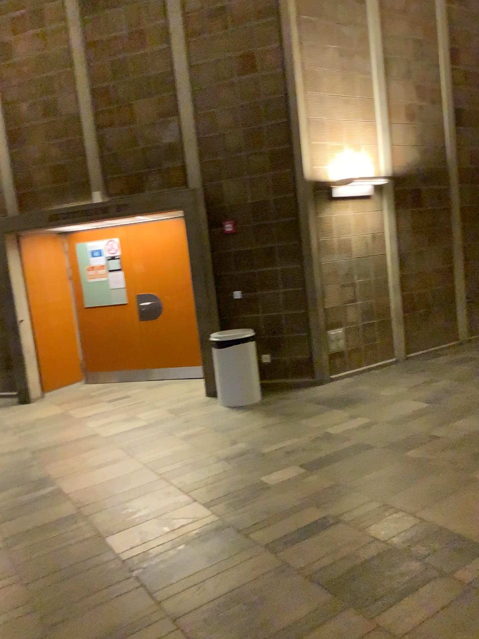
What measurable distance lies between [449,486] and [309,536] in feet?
3.05

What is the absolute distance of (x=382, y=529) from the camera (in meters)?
2.70

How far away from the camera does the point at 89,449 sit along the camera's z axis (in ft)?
14.6

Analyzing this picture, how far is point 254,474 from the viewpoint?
357 cm

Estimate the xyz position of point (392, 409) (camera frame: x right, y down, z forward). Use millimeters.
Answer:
(1321, 834, 4566)

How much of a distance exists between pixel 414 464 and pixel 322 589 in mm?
1375

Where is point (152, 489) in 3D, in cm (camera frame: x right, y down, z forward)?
(-57, 117, 352)

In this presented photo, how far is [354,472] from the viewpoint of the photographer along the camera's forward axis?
134 inches

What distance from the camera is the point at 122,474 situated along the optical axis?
12.6ft

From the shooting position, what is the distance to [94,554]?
280 centimetres

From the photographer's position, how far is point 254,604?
7.39 ft

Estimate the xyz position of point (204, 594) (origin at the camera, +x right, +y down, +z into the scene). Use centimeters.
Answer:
(-15, 125, 236)

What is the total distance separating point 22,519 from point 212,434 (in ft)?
5.49

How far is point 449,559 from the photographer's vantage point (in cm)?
239

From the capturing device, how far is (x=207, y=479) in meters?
3.58
